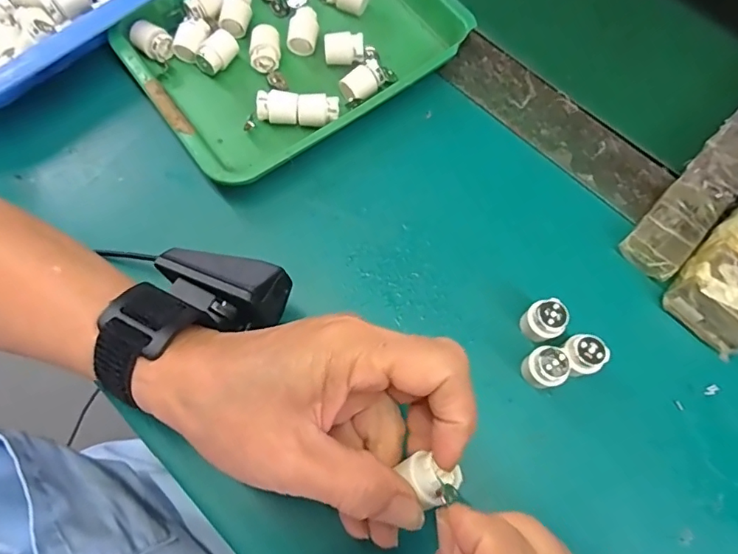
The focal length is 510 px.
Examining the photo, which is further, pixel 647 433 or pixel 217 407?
pixel 647 433

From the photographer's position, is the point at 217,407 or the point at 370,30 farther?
the point at 370,30

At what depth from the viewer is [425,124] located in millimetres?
355

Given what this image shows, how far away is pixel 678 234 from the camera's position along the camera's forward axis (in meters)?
0.326

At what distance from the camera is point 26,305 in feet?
0.766

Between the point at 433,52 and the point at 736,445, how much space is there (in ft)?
1.000

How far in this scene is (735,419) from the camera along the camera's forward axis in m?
0.300

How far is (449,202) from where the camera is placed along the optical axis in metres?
0.338

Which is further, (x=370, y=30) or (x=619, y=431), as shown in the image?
(x=370, y=30)

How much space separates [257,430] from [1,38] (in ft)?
1.135

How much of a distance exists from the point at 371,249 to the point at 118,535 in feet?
0.691

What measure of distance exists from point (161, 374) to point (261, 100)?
0.199 metres

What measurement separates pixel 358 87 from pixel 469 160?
9.0 cm

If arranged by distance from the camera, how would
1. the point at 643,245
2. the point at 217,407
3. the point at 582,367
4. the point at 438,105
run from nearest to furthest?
the point at 217,407
the point at 582,367
the point at 643,245
the point at 438,105

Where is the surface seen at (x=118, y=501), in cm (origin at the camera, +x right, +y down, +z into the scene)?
(-14.6, 13.0, 29.6)

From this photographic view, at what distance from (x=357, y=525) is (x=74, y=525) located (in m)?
0.141

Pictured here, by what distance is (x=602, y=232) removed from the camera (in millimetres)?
338

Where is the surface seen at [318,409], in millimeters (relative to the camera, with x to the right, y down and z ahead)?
(-19, 50, 196)

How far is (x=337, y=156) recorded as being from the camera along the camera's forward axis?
1.122 feet

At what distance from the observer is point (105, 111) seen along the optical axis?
350 millimetres

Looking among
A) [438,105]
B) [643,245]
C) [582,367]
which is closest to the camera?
[582,367]

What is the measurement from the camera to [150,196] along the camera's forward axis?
32.5 cm

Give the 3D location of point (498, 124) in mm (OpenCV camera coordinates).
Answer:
(91, -108, 360)
